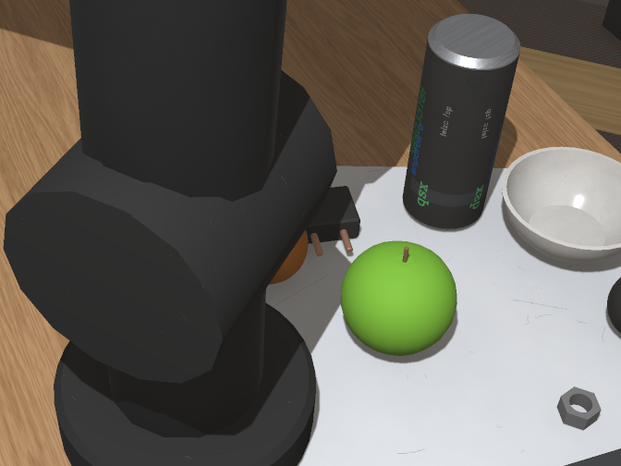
In terms of distance to the camera, which is greater: the spot at pixel x=226, y=364 or the can at x=459, y=119?
Options: the spot at pixel x=226, y=364 | the can at x=459, y=119

the can at x=459, y=119

The bowl at x=577, y=204 — depth?
Options: 70 cm | 123 cm | 215 cm | 376 cm

70 cm

Identify whichever of the spot at pixel x=459, y=108 and the spot at pixel x=86, y=139 lies farther from the camera.
Options: the spot at pixel x=459, y=108 | the spot at pixel x=86, y=139

the spot at pixel x=459, y=108

